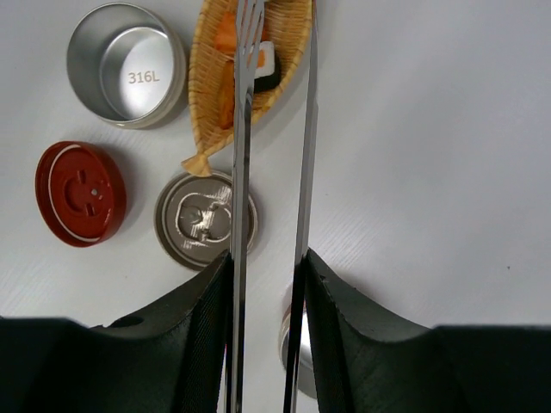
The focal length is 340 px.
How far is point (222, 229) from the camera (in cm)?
37.5
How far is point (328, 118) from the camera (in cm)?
35.5
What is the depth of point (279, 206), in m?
0.373
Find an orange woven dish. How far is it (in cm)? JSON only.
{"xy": [287, 16], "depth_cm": 33.5}
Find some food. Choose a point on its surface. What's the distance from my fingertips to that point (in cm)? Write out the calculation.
Where the fingertips would meet: pixel (267, 255), depth ≈ 14.9 cm
Food: pixel (226, 94), depth ≈ 32.6 cm
Ahead = object depth - fingertip depth = 32.6 - 14.9 = 17.7 cm
Right of the fingertips ≈ -4.3 cm
Down from the fingertips ≈ -13.2 cm
Total distance = sqrt(ahead^2 + right^2 + down^2) = sqrt(17.7^2 + (-4.3)^2 + (-13.2)^2) = 22.5 cm
